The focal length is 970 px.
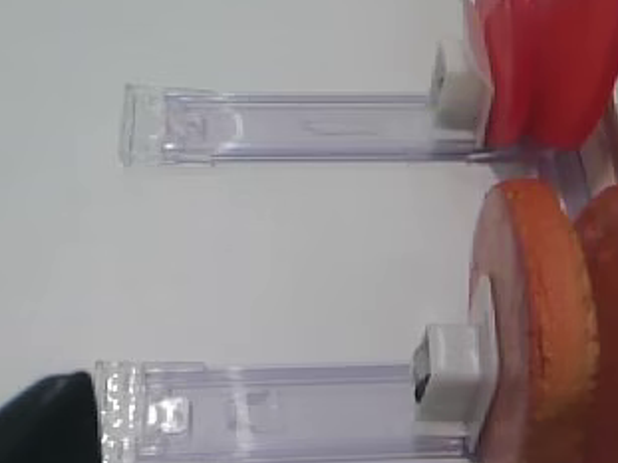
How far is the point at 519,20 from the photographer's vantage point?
34.3cm

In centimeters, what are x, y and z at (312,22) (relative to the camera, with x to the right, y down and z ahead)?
(0.2, -9.6, 44.4)

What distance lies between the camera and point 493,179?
15.68 inches

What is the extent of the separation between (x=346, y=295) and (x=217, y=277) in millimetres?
49

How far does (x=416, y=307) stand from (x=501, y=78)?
0.299 feet

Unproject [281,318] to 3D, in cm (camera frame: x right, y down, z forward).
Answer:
(-1.0, 3.2, 35.9)

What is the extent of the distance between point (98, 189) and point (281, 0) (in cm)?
12.9

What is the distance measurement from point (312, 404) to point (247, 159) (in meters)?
0.110

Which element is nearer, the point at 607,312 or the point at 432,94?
the point at 607,312

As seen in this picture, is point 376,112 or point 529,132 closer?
point 529,132

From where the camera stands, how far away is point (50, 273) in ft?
1.210

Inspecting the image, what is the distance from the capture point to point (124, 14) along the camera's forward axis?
0.443 m

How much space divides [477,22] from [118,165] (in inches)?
6.07

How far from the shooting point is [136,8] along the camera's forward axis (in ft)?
1.463

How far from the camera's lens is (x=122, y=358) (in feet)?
1.147

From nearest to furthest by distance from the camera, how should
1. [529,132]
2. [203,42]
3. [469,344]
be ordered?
[469,344] → [529,132] → [203,42]

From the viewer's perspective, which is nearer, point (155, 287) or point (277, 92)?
point (155, 287)

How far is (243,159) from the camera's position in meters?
0.400

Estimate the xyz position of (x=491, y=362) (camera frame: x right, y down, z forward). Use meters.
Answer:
(0.054, 0.039, 0.288)

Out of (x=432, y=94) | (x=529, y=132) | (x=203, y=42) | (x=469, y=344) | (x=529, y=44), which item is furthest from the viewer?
(x=203, y=42)

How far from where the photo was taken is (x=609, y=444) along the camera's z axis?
0.295m

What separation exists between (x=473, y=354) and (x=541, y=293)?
54 mm

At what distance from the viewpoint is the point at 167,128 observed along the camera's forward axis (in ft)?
1.337
